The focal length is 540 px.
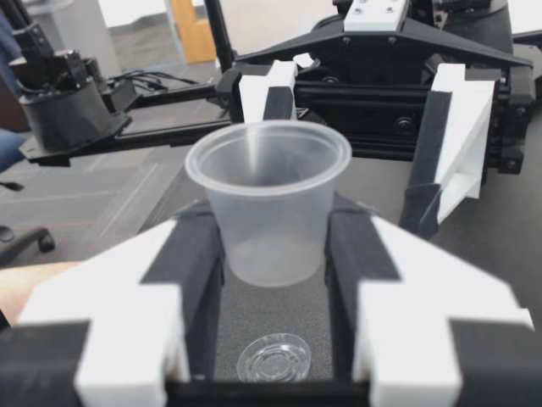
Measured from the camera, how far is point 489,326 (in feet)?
0.198

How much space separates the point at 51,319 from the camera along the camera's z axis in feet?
0.207

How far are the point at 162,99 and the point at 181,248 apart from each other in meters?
0.753

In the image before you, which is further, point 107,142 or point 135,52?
point 135,52

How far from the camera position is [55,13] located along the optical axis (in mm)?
2848

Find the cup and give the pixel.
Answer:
(268, 199)

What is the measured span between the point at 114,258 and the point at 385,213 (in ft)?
1.317

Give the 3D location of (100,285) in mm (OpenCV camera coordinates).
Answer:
(-22, 10, 72)

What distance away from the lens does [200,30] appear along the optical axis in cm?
314.6

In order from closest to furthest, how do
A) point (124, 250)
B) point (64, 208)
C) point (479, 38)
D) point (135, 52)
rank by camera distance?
point (124, 250) < point (479, 38) < point (64, 208) < point (135, 52)

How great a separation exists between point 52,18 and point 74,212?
1269 millimetres

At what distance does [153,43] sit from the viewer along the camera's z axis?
3500 mm

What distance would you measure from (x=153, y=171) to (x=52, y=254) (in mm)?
644

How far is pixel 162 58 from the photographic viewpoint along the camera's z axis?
3398mm

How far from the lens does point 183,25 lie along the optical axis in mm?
3154

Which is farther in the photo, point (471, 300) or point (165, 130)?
point (165, 130)

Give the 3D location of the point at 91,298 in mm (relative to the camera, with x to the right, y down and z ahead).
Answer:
(-22, 11, 68)

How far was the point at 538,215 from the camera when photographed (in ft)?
1.362
